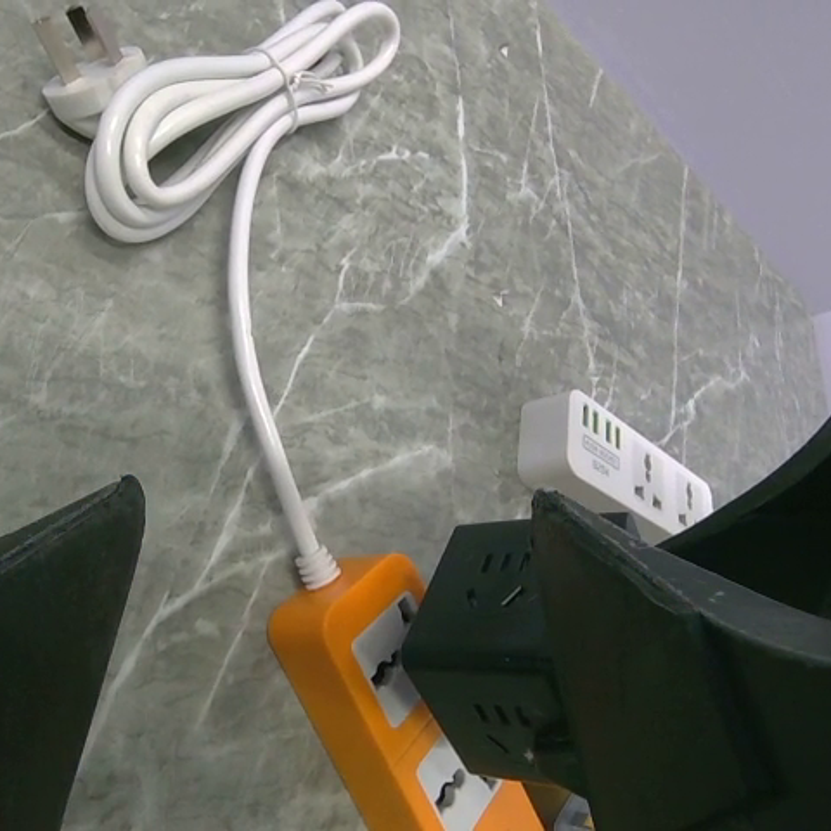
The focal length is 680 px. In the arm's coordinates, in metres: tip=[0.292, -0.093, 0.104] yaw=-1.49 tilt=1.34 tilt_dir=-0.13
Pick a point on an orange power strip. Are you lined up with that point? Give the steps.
Orange power strip: at (360, 644)
Going straight down, the gripper lands at: (148, 553)
Gap right in the picture ~ 0.063 m
Gap up in the picture ~ -0.025 m
Picture right, in the arm's axes = (cos(yaw), sin(yaw)) = (cos(-1.49), sin(-1.49)) = (0.081, -0.997)
Picture up, in the arm's axes = (-sin(yaw), cos(yaw)) = (0.997, 0.081)
Move = gap right * picture right + gap up * picture up = 0.063 * (0.081, -0.997) + (-0.025) * (0.997, 0.081) = (-0.020, -0.065) m
Target = tip + move = (0.292, -0.093) + (-0.020, -0.065) = (0.272, -0.158) m
Distance to move = sqrt((-0.020)**2 + (-0.065)**2) = 0.068 m
Lined up (within 0.02 m)? 0.068 >= 0.02, so no
